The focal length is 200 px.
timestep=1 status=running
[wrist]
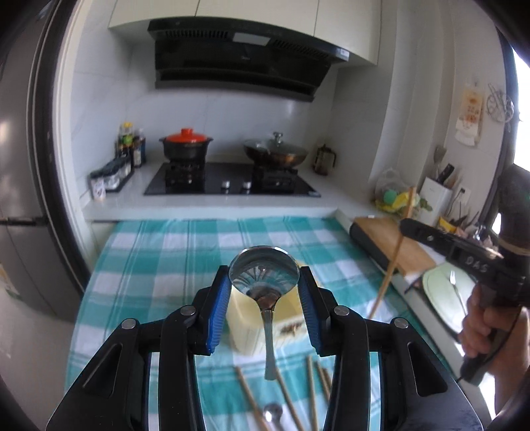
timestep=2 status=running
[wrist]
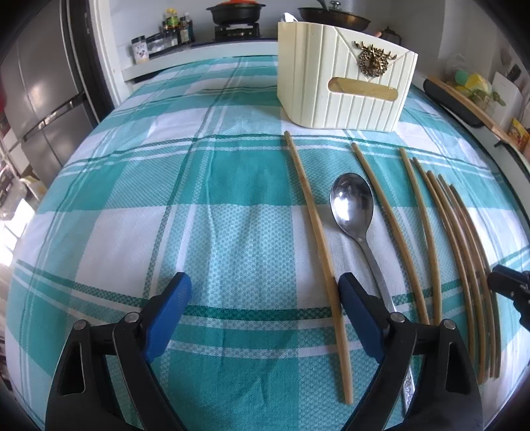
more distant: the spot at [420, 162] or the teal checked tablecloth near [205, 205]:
spot at [420, 162]
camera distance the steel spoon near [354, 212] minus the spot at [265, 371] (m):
0.042
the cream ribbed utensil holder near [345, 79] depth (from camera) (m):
0.164
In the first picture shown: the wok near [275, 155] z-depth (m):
0.821
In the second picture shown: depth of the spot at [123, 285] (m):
0.112
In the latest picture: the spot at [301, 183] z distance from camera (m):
0.163
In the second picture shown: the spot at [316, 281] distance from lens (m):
0.116
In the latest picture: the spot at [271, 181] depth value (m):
0.164
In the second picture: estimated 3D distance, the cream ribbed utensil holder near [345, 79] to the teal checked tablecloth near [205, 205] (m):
0.186
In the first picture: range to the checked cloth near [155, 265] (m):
0.483
